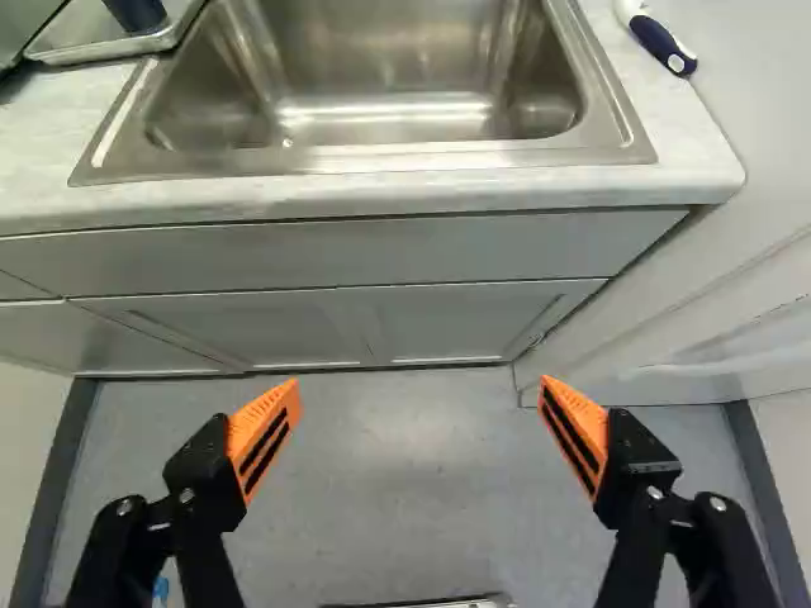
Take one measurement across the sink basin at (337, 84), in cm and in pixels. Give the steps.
True size ≈ 61.1 cm
Edges: (122, 93), (611, 74)
Size in pixels = √((611 - 122)² + (93 - 74)²) = 489 px
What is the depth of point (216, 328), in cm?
65.1
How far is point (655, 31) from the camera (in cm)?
36.9
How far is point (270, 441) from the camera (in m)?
0.15
